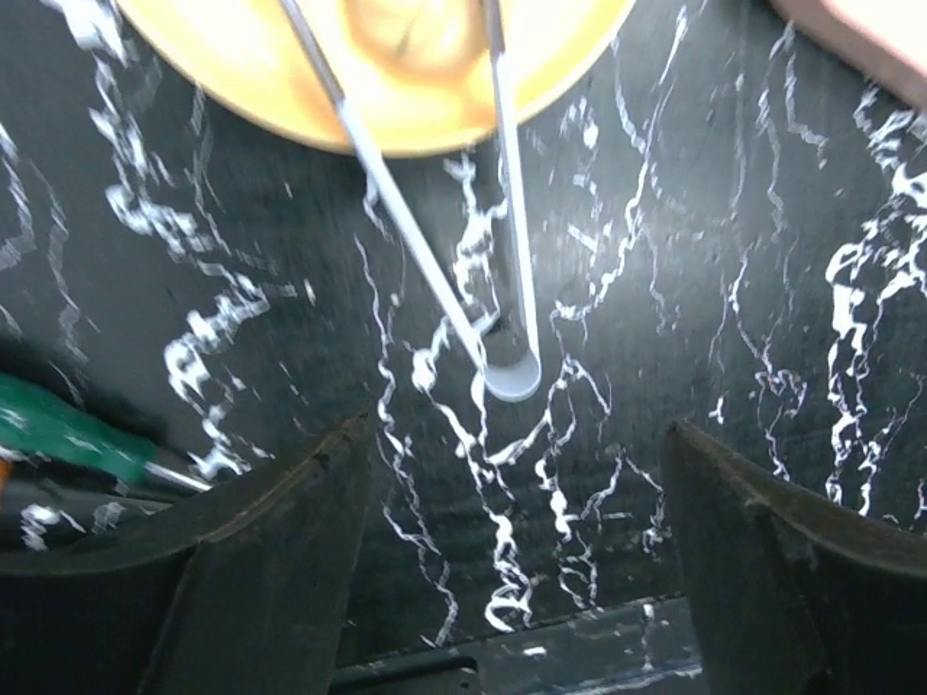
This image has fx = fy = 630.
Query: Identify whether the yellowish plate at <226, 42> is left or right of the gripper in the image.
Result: left
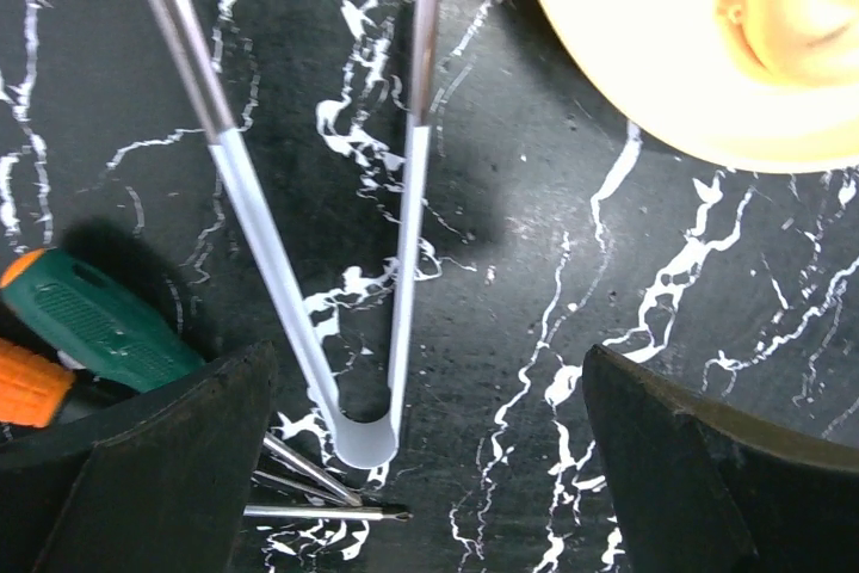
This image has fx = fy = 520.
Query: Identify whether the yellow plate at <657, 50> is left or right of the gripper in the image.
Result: right
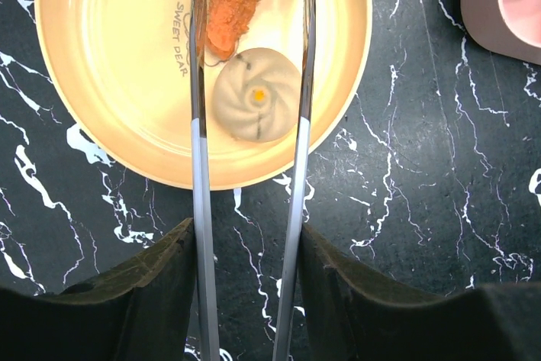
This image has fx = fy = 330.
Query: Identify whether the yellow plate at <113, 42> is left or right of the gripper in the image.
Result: left
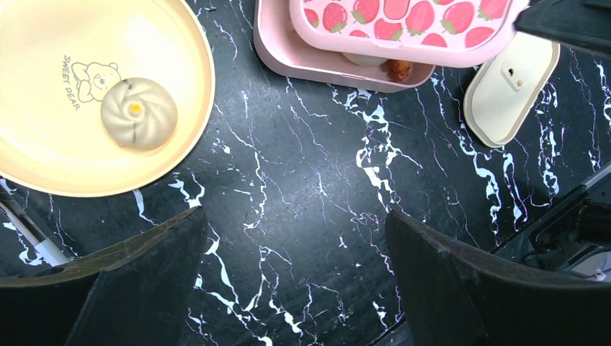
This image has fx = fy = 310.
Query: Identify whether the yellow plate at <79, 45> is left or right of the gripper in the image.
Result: left
